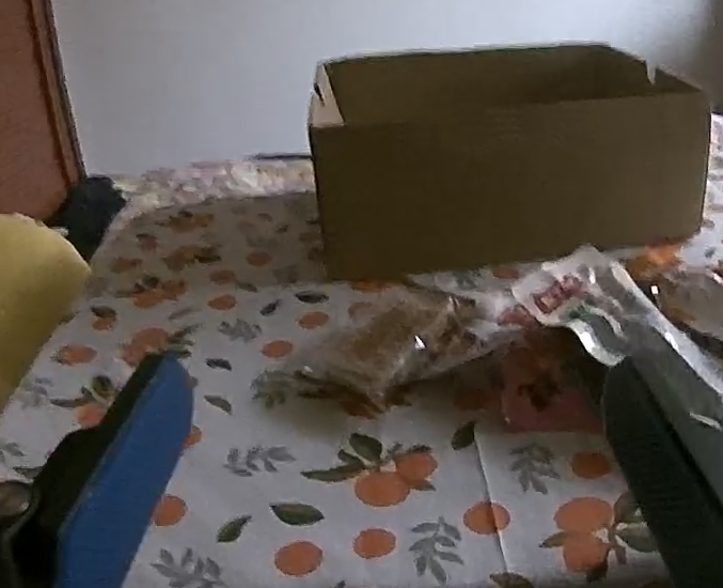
Given the point at [700, 73] and the point at [323, 305], the farther one from the lens is the point at [700, 73].
The point at [22, 326] sits 61.1 centimetres from the camera.
The point at [92, 95] is farther from the camera than the point at [177, 216] by 152.3 centimetres.
The camera sees the point at [586, 205] at a depth of 47.4 centimetres.
Looking through the camera, the point at [649, 308] is about 34.7 centimetres away.
